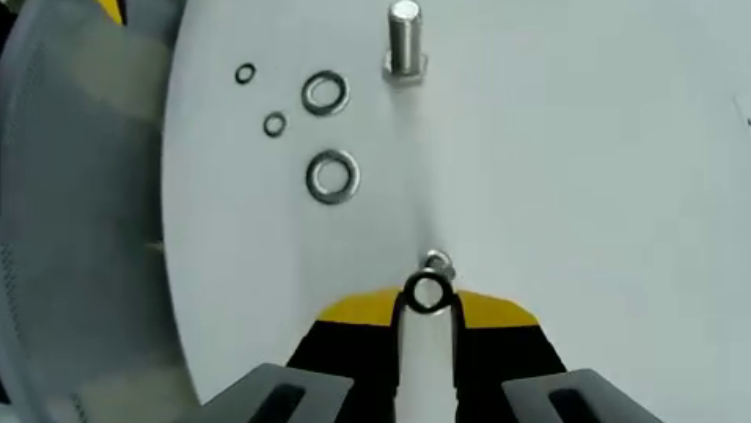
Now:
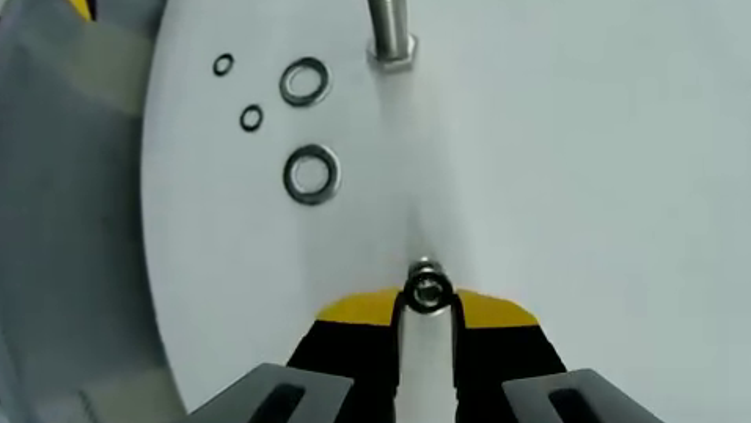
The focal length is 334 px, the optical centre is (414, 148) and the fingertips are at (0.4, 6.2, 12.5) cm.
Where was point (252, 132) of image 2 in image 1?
[275, 138]
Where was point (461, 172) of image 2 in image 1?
[465, 177]
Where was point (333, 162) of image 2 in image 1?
[352, 166]
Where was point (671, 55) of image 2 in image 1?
[658, 70]
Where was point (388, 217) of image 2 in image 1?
[401, 219]
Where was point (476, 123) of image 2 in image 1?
[479, 133]
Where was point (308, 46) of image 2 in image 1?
[328, 59]
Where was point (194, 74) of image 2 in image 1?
[215, 81]
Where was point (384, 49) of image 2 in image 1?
[398, 66]
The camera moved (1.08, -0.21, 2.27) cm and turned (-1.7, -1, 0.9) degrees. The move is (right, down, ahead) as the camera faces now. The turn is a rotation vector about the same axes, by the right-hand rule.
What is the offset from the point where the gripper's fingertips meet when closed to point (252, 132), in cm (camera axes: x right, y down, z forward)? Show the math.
In image 1: (275, 138)
Lens distortion: too large to triangulate
Estimated depth ≈ 19.8 cm
Right of the camera ≈ -10.5 cm
Down from the camera ≈ -1.0 cm
Offset = (right, down, depth) - fingertips = (-10.5, -1.0, 19.8) - (0.4, 6.2, 12.5) = (-10.9, -7.2, 7.3) cm
Would closing now pinch that exact spot? no
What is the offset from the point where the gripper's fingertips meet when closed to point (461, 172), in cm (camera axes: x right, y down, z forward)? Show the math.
In image 1: (465, 177)
Lens distortion: too large to triangulate
Estimated depth ≈ 18.9 cm
Right of the camera = (x - centre x) * depth / focal length = (461 - 414) * 18.9 / 334 = 2.7 cm
Down from the camera = (y - centre y) * depth / focal length = (172 - 148) * 18.9 / 334 = 1.4 cm
Offset = (right, down, depth) - fingertips = (2.7, 1.4, 18.9) - (0.4, 6.2, 12.5) = (2.3, -4.8, 6.4) cm
Would closing now pinch that exact spot? no
